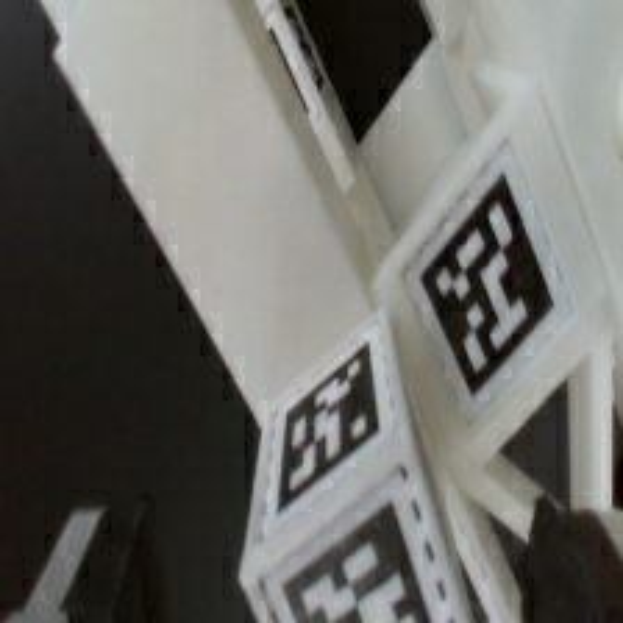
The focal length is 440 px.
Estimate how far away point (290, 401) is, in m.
0.095
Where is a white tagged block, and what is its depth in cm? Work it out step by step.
Location: (346, 524)
Edges: (250, 517), (424, 468)
Span in pixels = √((424 − 250)² + (517 − 468)²) = 181 px
Real span ≈ 3.1 cm
Distance = focal length × real span ÷ span in pixels = 440 × 3.1 ÷ 181 = 7.5 cm
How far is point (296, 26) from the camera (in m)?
0.166
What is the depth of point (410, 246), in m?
0.092
